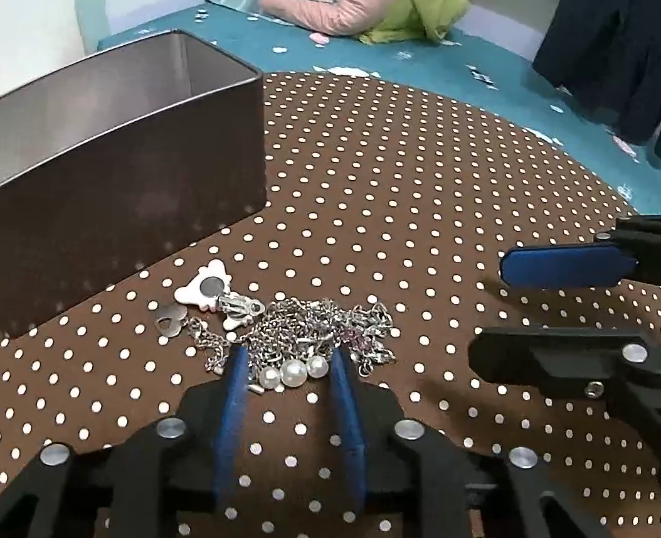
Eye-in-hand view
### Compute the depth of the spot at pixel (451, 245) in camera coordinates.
18.0 cm

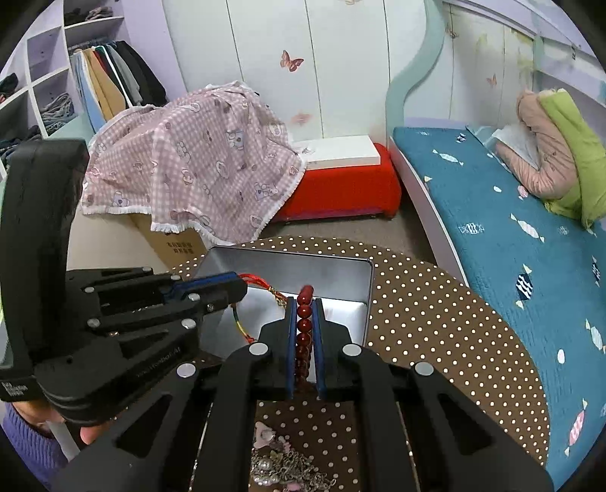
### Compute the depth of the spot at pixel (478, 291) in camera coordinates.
47.1 cm

